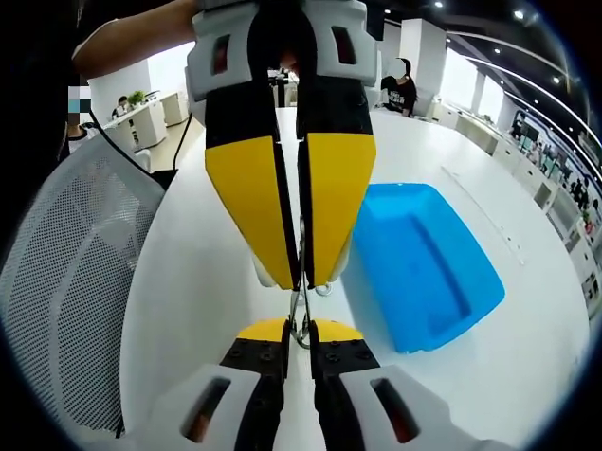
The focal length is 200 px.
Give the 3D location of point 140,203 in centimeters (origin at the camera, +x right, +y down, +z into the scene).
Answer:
(-23.8, -3.5, 22.7)

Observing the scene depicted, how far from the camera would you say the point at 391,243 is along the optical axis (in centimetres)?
21.2

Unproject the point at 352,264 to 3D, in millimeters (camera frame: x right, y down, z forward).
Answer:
(51, 39, 195)

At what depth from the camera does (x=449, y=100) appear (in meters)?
2.807

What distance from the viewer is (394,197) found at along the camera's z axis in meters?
0.215

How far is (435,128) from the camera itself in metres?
0.661

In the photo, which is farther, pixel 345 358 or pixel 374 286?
pixel 374 286

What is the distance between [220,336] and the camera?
0.139 m

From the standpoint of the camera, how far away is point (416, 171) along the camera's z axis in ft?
1.118

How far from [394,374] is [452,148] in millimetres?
734

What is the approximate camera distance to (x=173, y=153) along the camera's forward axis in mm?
2051

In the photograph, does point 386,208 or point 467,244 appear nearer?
point 467,244

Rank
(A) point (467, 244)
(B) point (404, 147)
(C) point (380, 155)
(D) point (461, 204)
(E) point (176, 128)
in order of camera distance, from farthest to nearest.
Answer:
(E) point (176, 128)
(B) point (404, 147)
(C) point (380, 155)
(D) point (461, 204)
(A) point (467, 244)

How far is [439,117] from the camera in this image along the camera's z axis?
2.262 metres

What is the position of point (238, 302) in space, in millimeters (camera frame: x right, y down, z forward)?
(-56, 68, 163)

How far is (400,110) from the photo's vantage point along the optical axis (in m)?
1.670

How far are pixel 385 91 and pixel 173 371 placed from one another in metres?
2.464

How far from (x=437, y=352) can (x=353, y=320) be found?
9.2 cm

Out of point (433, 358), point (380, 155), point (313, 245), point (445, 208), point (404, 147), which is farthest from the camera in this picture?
point (404, 147)

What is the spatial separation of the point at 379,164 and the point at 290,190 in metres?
0.190

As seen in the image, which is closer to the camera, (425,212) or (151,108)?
(425,212)

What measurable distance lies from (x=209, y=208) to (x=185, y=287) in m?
0.116

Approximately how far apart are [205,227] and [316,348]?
199mm
